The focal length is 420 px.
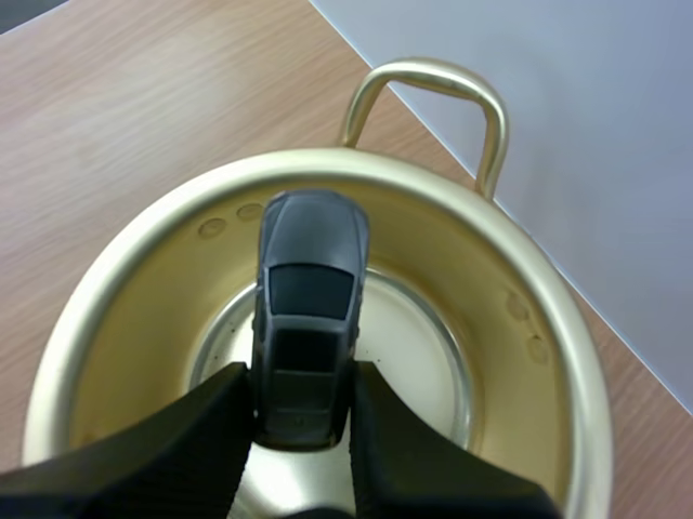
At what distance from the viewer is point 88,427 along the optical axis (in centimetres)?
12.5

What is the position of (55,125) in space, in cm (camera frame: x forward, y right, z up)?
(23.0, -16.3, 7.7)

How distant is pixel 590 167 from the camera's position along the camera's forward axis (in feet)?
0.491

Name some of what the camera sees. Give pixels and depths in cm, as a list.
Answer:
- pot [509,285]: 13.5 cm

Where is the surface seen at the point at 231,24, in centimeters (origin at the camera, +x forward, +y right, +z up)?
(24.9, -7.1, 14.4)

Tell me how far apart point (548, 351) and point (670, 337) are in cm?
8.2

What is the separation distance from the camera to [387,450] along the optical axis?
0.066 meters

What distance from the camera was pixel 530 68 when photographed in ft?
0.477

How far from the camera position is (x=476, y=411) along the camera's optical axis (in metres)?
0.178

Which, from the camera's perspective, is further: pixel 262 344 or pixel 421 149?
pixel 421 149

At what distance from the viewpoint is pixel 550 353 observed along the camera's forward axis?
0.127 metres

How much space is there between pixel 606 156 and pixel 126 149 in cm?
22.6

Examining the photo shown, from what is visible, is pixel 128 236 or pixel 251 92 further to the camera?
pixel 251 92

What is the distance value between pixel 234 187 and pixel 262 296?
5.4cm

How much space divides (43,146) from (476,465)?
266 millimetres

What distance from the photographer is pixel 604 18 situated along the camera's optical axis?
11.3cm

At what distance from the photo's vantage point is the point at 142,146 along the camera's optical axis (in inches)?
8.92

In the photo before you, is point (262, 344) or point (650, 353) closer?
point (262, 344)
